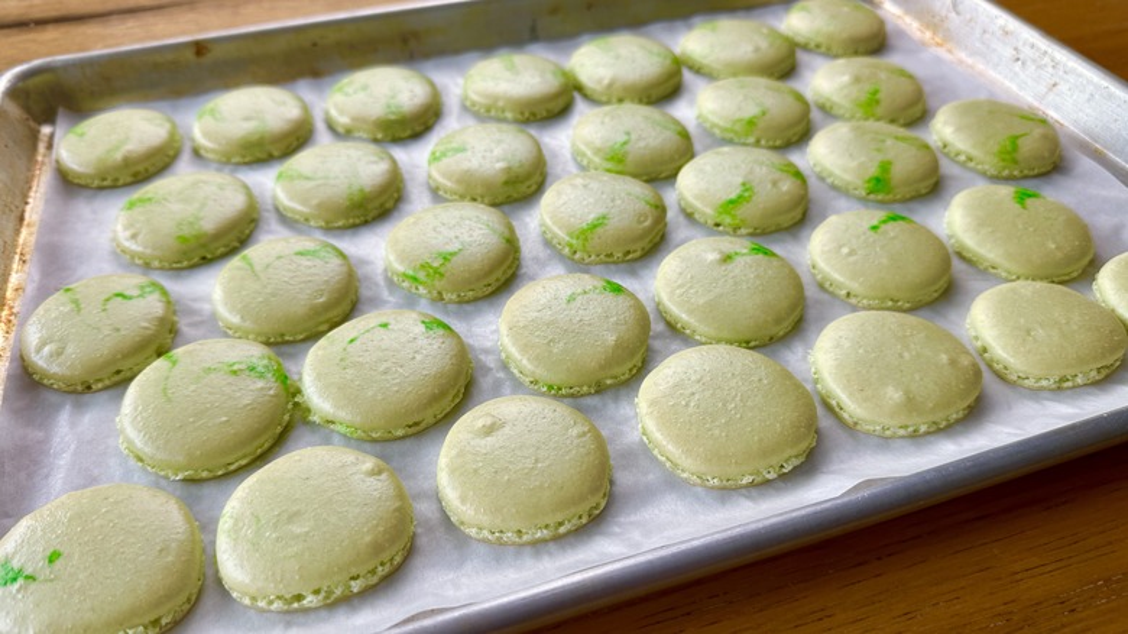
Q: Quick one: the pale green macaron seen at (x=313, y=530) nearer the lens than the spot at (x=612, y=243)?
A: Yes.
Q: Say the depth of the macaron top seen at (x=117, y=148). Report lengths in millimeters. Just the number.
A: 331
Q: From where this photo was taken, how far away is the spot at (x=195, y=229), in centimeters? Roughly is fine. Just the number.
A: 31
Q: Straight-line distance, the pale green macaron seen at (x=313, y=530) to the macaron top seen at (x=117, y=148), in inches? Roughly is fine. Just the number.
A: 7
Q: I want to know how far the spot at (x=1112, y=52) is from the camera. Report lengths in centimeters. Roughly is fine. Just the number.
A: 39
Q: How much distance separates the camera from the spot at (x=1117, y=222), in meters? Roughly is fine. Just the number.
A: 0.32
